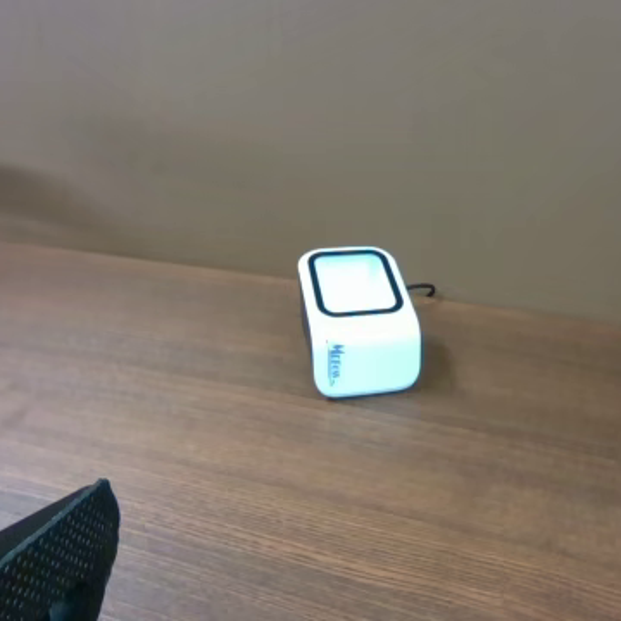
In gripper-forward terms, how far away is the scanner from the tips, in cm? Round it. 33 cm in the pointing direction.
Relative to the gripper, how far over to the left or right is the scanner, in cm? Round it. For the scanner: 3 cm to the left.
